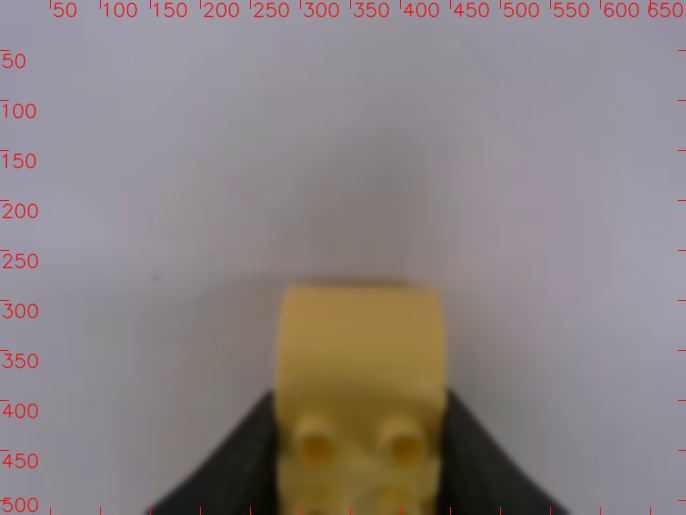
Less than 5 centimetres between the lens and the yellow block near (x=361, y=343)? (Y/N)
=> N.
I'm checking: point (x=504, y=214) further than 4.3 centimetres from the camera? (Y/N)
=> Y.
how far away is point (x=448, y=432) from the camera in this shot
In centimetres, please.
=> 7.3
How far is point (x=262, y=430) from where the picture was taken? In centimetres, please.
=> 7.2
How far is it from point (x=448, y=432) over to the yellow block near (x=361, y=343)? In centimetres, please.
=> 2.2
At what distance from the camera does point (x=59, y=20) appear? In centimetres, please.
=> 9.4
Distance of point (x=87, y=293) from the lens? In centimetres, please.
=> 10.4
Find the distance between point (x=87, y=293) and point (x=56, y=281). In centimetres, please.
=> 0.8
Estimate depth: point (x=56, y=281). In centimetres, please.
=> 10.4
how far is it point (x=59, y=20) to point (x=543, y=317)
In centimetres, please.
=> 13.2
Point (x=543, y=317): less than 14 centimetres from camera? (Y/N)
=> Y.
